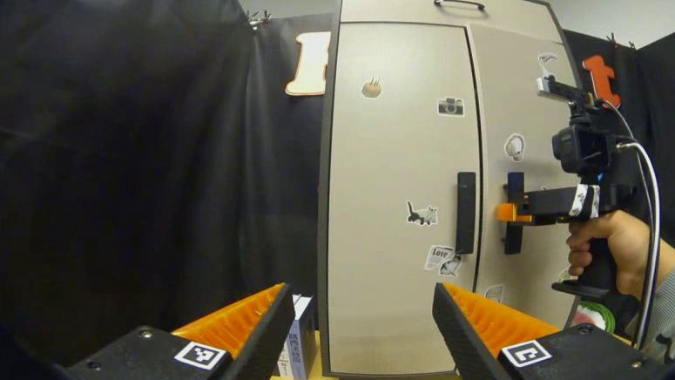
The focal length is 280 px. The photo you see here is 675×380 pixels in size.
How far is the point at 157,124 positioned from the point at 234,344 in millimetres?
603

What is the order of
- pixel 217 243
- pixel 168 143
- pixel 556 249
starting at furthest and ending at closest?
pixel 217 243 → pixel 168 143 → pixel 556 249

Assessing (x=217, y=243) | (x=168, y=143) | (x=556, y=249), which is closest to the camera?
(x=556, y=249)

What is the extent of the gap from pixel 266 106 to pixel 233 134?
17.5 centimetres

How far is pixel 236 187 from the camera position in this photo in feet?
3.072

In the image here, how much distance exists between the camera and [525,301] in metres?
0.390

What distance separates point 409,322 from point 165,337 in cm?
45.0

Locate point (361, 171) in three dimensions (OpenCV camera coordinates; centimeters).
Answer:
(3.9, -3.4, 44.4)

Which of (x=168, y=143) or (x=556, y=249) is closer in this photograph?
(x=556, y=249)

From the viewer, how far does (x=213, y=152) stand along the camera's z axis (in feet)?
2.621

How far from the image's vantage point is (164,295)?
531mm

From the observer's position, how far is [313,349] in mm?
635

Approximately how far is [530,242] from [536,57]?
0.421 metres

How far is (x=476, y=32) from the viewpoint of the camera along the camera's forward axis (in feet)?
1.392

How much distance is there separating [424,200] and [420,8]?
45.1cm

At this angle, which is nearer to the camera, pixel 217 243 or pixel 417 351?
pixel 417 351

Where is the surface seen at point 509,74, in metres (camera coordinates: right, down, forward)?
(0.325, -0.244, 0.411)

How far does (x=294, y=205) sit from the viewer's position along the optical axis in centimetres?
94.7

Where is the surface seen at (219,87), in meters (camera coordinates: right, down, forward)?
(-0.387, -0.359, 0.778)

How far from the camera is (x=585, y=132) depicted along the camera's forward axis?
25.1 cm

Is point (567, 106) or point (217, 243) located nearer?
point (567, 106)

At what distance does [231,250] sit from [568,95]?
1005 millimetres

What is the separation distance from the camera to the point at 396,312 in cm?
43.3
